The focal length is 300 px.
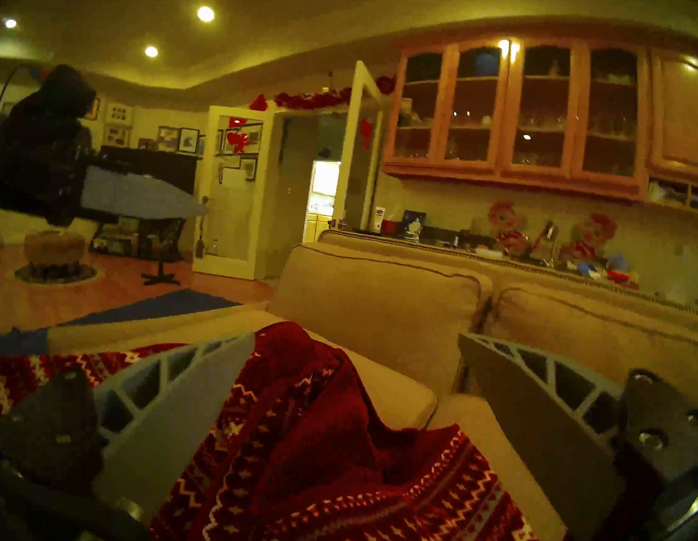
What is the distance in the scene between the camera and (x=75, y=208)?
15.6cm

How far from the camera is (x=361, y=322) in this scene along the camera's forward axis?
30.02 inches

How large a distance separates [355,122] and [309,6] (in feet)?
4.64

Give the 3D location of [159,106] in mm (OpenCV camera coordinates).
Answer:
(-2987, -2547, 4219)

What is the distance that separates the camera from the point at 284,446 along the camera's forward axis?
0.918 feet

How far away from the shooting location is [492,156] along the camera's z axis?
1804 millimetres

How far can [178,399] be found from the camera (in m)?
0.07

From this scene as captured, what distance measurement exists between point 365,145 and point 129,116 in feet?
13.86

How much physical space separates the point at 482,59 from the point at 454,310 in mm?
1974

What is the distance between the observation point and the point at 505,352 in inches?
3.39

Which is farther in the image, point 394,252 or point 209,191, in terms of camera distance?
point 209,191

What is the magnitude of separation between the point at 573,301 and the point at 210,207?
155.50 inches

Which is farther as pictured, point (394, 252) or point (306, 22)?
point (306, 22)

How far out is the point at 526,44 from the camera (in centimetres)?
158.9

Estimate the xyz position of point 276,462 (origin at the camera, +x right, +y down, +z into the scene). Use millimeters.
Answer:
(-67, 177, 265)

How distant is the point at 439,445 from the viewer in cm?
37.2

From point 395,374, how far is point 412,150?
1951mm

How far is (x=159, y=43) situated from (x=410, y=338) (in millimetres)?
4545

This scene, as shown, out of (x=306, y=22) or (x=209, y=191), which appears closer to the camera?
(x=306, y=22)

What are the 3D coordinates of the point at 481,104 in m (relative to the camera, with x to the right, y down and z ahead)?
(0.890, -1.113, 1.850)

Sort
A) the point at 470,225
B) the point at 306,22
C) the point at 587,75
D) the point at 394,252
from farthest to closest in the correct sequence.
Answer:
the point at 306,22 → the point at 470,225 → the point at 587,75 → the point at 394,252

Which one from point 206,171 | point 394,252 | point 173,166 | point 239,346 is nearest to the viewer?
point 239,346

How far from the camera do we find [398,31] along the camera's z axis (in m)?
1.93
